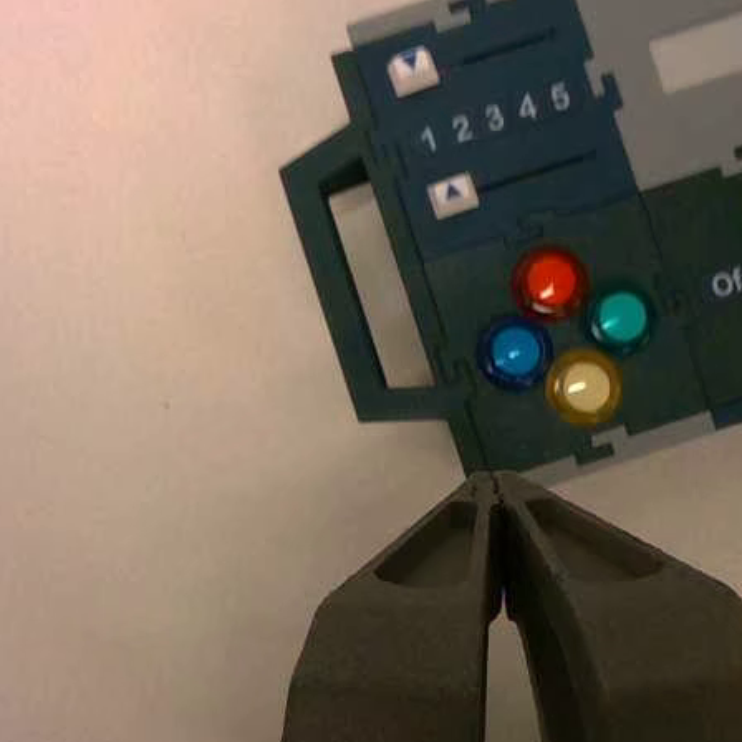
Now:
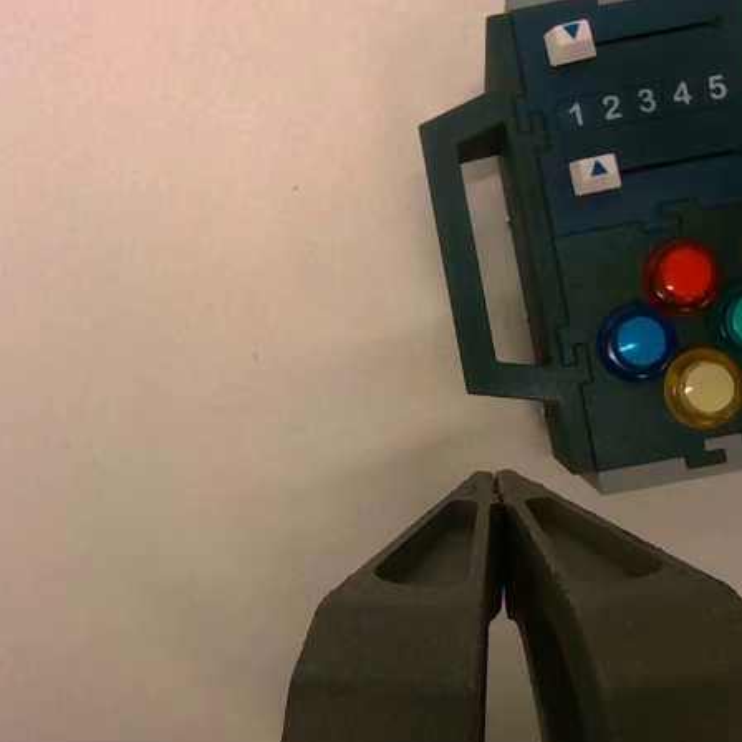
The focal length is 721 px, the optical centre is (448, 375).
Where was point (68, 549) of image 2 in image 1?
[6, 621]
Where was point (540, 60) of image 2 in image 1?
[387, 93]
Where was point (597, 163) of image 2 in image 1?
[450, 186]
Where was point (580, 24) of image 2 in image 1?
[418, 54]
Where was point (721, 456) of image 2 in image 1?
[608, 449]
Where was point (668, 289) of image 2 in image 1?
[537, 297]
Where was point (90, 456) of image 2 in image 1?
[15, 526]
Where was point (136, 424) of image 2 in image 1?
[57, 489]
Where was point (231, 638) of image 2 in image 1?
[179, 684]
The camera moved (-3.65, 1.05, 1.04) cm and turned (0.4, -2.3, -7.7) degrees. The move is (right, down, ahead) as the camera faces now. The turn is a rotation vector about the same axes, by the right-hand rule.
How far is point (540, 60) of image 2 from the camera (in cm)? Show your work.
Match in image 1: (387, 93)
Lens distortion: small
Corrected for the turn = (387, 93) rotated by (-0.4, 2.3, 7.7) degrees = (454, 96)
Parallax in x = 454 - 540 = -86 px
Pixels from centre = 454 - 448 = 6 px
Depth = (focal length × move right - pixels from centre × move ahead) / parallax = (721 × (-3.65) - 6 × 1.04) / (-86) = (-2631.65 - 6.24) / (-86) = -2637.89 / (-86) = 30.7 cm
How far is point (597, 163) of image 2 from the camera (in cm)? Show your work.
Match in image 1: (450, 186)
Lens distortion: small
Corrected for the turn = (450, 186) rotated by (-0.4, 2.3, 7.7) degrees = (504, 195)
Parallax in x = 504 - 597 = -93 px
Pixels from centre = 504 - 448 = 56 px
Depth = (focal length × move right - pixels from centre × move ahead) / parallax = (721 × (-3.65) - 56 × 1.04) / (-93) = (-2631.65 - 58.24) / (-93) = -2689.89 / (-93) = 28.9 cm
